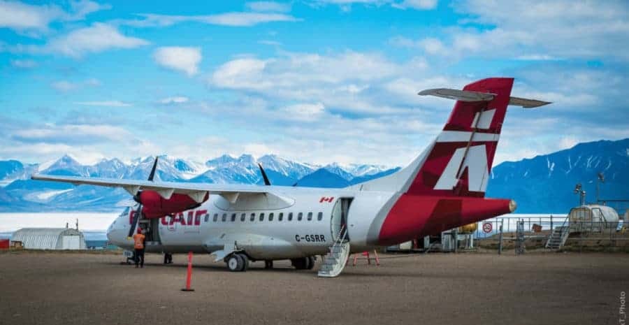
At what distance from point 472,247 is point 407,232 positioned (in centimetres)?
3008

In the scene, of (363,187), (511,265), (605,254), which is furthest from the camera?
(605,254)

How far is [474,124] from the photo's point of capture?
23.4 metres

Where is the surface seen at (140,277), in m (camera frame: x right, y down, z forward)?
(-5.55, 3.67, 24.92)

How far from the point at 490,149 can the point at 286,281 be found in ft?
24.2

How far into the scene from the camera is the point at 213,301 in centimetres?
1808

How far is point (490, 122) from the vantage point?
23.1 meters

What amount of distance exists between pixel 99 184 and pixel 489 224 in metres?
32.0

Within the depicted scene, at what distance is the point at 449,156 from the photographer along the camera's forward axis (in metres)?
23.8

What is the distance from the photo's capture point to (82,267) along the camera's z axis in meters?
31.4

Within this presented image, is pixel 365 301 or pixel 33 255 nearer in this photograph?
pixel 365 301

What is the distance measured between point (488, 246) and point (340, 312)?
41.4m

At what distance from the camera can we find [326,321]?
1479 centimetres

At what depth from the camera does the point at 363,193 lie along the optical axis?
25.9m

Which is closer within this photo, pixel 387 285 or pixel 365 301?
pixel 365 301

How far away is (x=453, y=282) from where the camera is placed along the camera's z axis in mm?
23344

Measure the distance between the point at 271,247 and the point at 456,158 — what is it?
304 inches

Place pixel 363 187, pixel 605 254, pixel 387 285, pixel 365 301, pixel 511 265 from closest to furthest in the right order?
1. pixel 365 301
2. pixel 387 285
3. pixel 363 187
4. pixel 511 265
5. pixel 605 254

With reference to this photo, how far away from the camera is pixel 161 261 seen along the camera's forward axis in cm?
3759

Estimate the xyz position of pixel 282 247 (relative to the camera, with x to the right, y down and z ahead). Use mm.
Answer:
(-1139, 2965, 27453)

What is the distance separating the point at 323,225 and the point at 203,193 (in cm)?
475

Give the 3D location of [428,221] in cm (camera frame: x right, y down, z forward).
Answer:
(345, 178, 2377)
